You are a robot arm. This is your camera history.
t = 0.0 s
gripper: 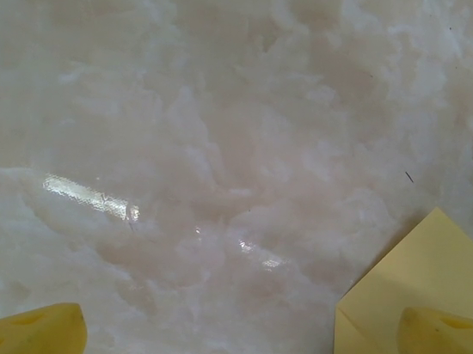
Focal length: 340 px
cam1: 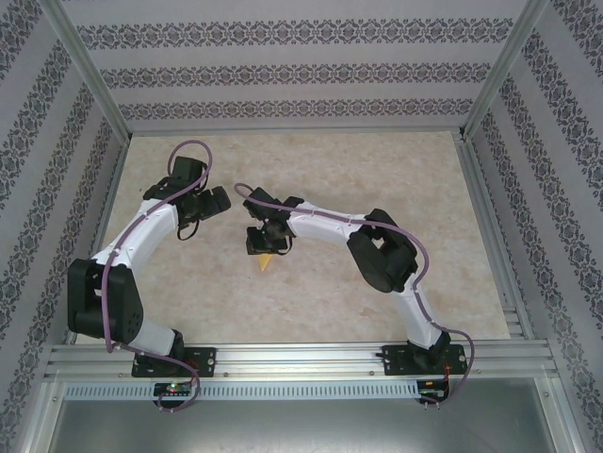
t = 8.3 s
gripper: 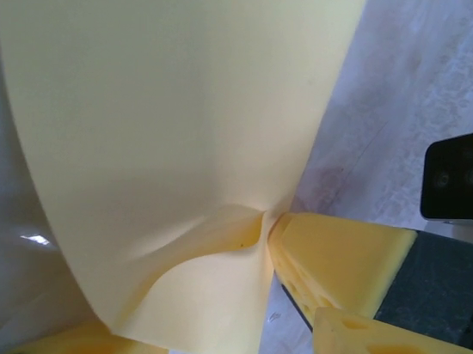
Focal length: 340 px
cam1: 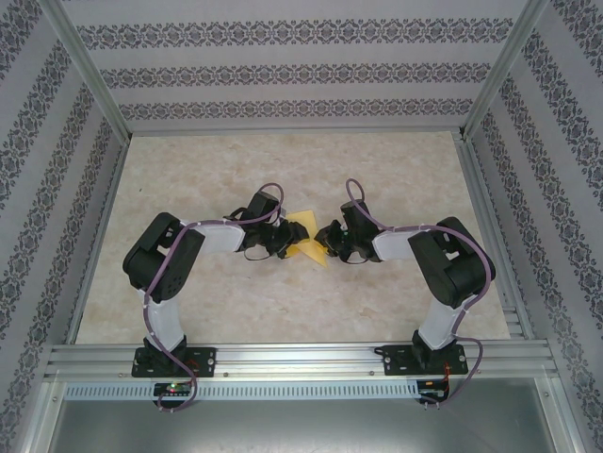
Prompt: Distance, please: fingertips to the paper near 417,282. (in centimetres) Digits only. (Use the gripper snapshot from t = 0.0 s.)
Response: 19.3

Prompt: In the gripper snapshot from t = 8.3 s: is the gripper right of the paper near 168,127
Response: yes

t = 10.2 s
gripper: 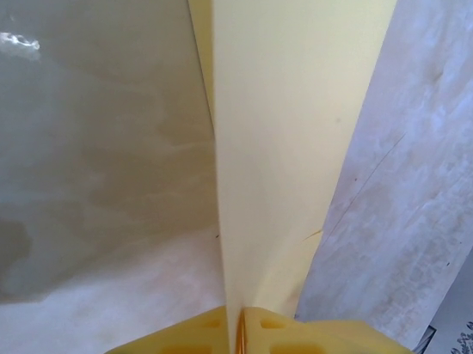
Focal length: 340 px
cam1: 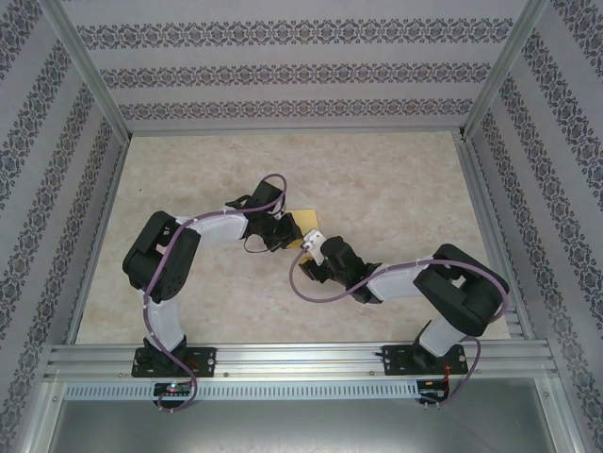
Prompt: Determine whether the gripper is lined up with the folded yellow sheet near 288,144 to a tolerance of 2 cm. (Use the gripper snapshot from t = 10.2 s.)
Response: no

